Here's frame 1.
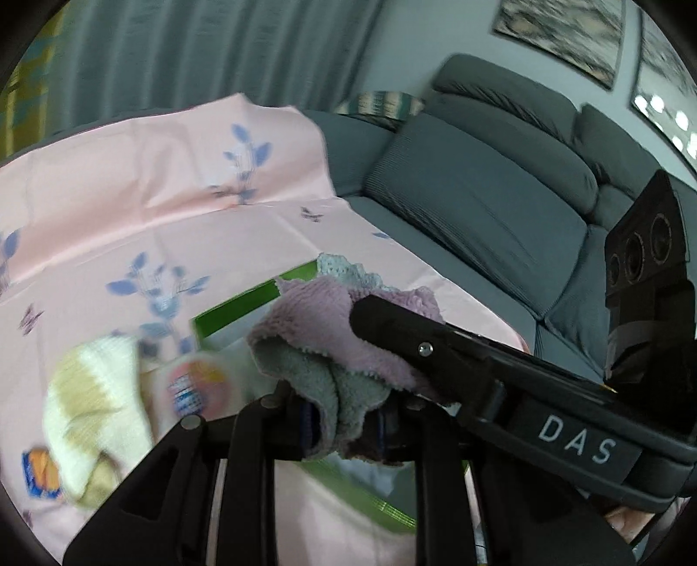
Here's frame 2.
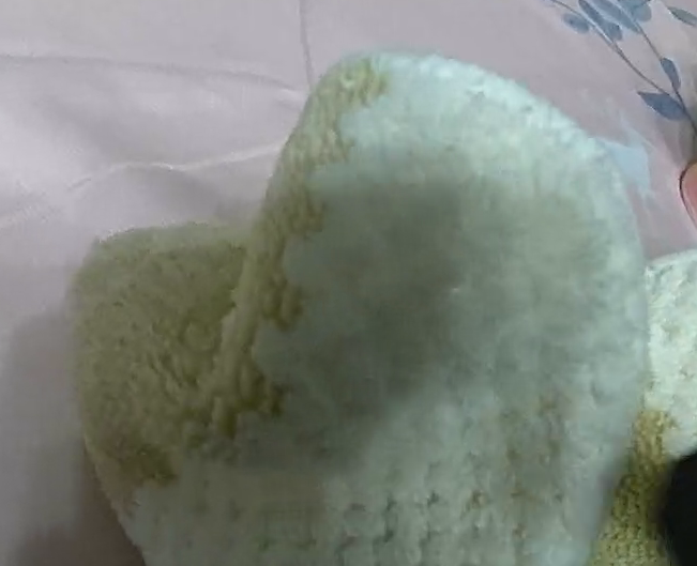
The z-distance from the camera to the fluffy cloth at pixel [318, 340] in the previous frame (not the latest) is 3.7 in.
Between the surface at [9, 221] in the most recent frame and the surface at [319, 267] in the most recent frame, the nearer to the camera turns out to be the surface at [319, 267] in the most recent frame.
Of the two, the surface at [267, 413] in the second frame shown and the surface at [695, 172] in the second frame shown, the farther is the surface at [695, 172] in the second frame shown.
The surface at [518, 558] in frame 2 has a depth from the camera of 3.2 in.
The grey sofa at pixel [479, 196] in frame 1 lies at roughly 25.5 in from the camera.
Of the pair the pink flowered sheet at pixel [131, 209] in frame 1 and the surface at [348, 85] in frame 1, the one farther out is the surface at [348, 85] in frame 1.
